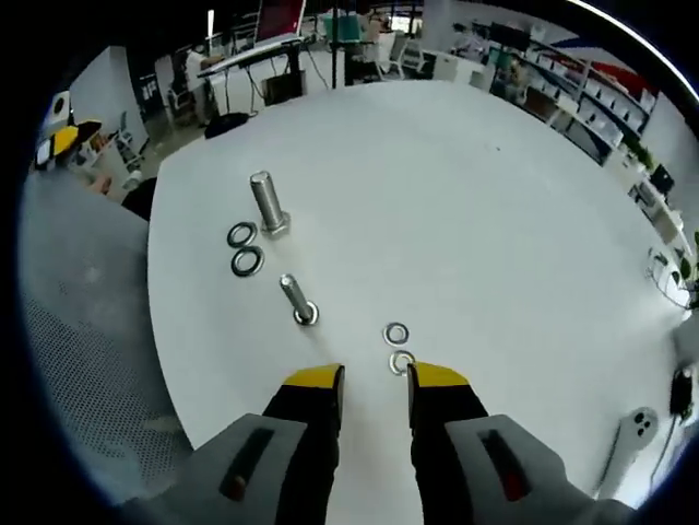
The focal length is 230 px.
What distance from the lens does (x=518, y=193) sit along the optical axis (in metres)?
0.28

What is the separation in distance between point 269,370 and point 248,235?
5.44 inches

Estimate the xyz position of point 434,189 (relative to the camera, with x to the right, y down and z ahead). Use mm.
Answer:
(83, -89, 264)

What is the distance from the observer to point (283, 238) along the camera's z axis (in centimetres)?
21.7

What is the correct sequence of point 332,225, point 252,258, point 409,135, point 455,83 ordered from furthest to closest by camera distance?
point 455,83
point 409,135
point 332,225
point 252,258

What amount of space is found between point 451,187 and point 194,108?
4.16 m

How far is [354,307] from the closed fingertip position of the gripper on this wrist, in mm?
60

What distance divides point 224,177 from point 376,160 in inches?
8.97

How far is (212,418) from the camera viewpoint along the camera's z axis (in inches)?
4.78

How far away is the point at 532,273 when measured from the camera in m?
0.20

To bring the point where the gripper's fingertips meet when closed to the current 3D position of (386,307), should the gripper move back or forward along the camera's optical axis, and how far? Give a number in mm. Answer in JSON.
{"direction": "forward", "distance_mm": 53}

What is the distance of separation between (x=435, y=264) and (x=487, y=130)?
1.356 feet

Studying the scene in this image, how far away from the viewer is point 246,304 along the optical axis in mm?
178

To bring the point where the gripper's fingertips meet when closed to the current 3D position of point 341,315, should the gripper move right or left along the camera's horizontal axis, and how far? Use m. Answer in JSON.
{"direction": "left", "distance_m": 0.030}

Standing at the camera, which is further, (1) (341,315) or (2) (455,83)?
(2) (455,83)

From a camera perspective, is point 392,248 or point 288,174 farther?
point 288,174

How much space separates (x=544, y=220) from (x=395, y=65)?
2588 millimetres

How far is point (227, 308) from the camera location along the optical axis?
6.88 inches

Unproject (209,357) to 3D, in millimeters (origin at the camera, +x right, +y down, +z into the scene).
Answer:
(-131, 79, 150)

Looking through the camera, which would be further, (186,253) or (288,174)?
(288,174)

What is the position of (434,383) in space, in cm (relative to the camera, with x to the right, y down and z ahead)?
(2.9, 5.1, 8.5)

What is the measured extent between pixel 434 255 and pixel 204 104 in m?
4.16

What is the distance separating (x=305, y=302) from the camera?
151 millimetres

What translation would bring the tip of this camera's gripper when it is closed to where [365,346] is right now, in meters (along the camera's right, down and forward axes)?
(-0.012, 0.006, 0.036)

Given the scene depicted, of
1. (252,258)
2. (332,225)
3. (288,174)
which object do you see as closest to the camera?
(252,258)

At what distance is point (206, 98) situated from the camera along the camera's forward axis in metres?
2.25

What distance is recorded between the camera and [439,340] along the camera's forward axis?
0.17m
